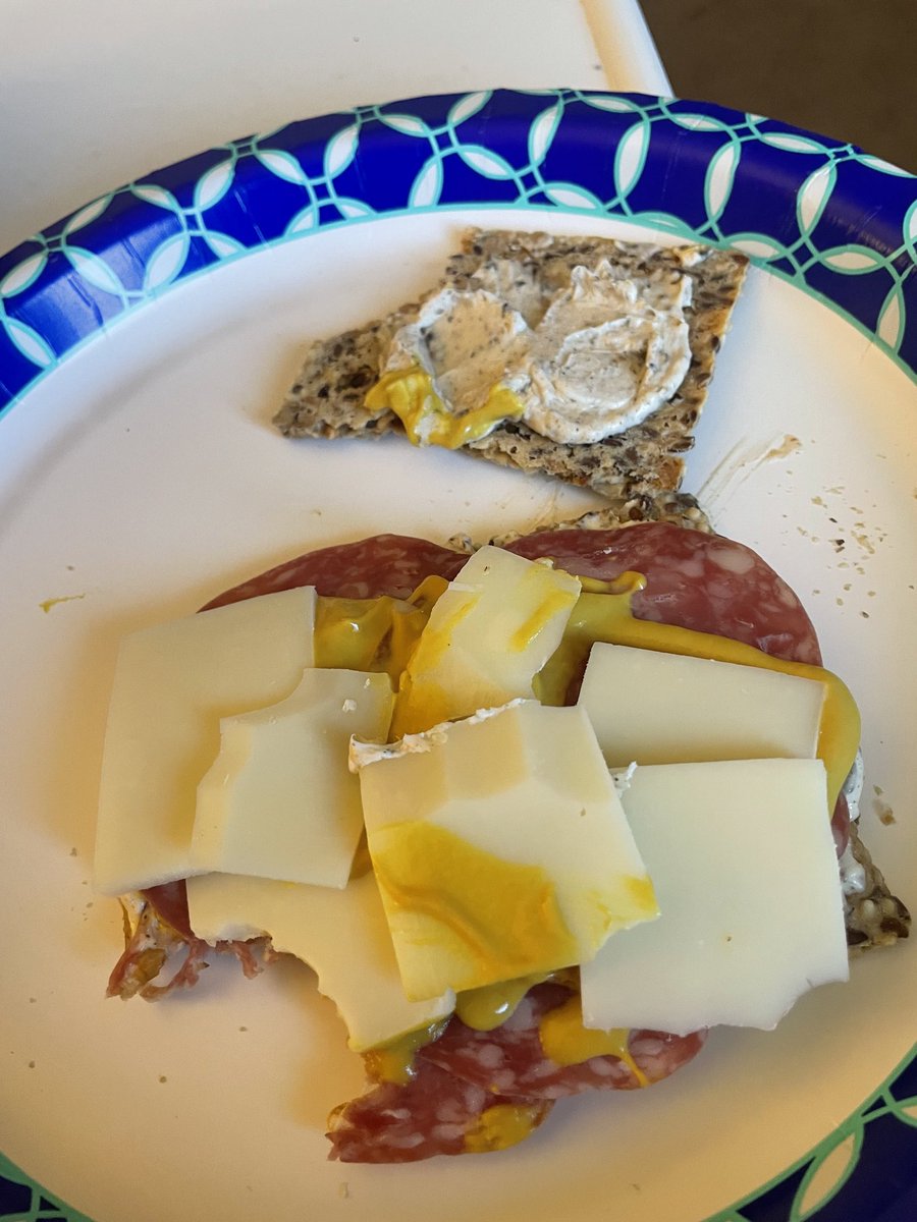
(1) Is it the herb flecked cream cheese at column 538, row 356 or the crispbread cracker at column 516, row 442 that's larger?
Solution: the crispbread cracker
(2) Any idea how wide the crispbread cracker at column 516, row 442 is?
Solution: 5.7 centimeters
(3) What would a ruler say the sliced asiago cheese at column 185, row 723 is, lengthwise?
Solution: 6.3 centimeters
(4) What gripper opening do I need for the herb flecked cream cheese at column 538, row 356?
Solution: 4.1 centimeters
